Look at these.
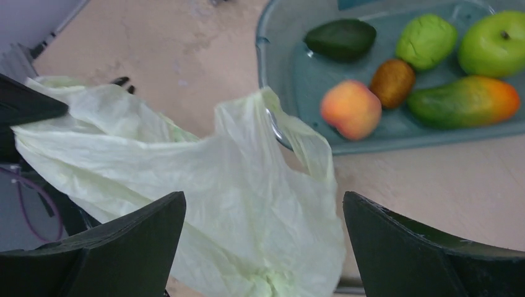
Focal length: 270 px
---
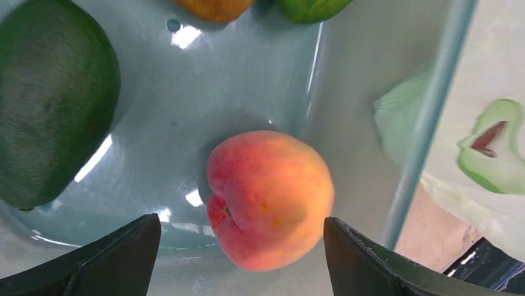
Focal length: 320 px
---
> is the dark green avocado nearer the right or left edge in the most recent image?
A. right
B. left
B.
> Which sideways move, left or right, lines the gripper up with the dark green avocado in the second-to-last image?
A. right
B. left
A.
